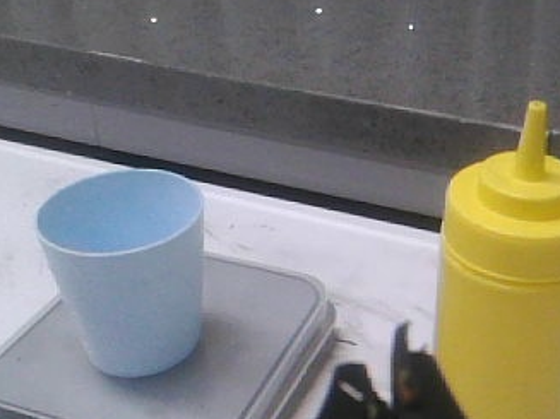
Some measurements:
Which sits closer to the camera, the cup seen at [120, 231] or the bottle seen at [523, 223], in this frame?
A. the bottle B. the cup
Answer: A
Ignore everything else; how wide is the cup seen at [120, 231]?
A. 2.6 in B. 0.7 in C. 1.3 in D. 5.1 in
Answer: A
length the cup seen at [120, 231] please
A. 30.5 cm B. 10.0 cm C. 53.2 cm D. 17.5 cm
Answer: B
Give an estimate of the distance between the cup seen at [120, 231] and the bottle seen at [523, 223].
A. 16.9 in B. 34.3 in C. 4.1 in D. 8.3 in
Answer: D
